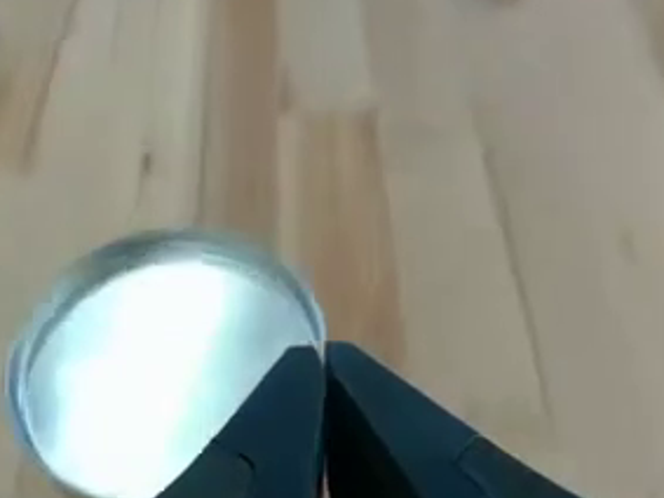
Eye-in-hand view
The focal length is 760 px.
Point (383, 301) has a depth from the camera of 11.3 inches.
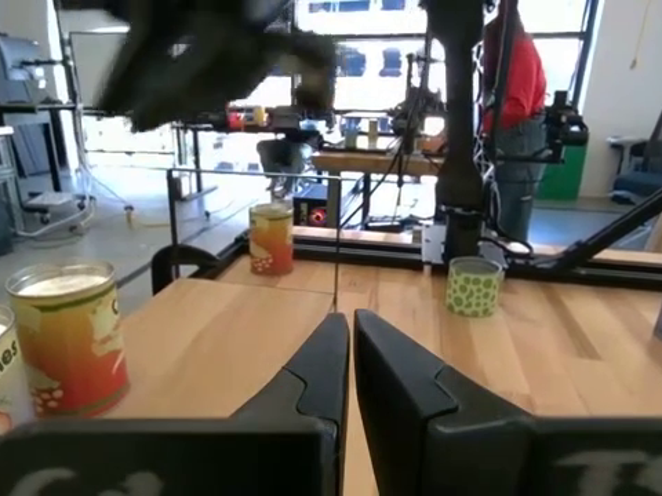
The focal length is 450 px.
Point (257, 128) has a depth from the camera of 138.6 inches.
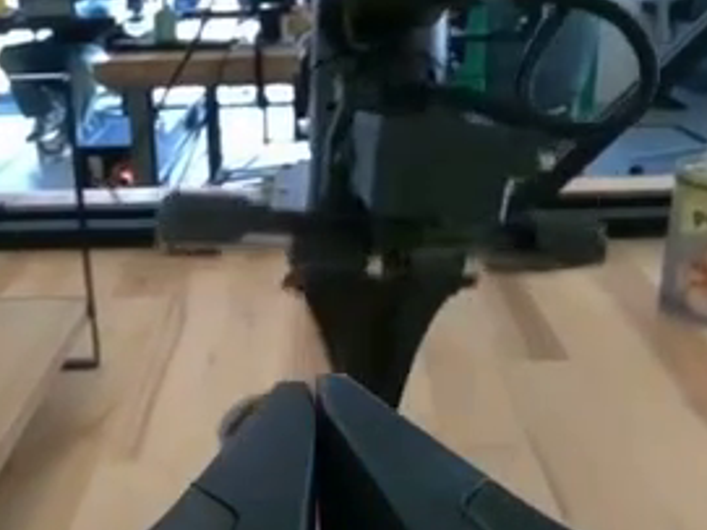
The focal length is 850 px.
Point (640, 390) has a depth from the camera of 19.6 inches.
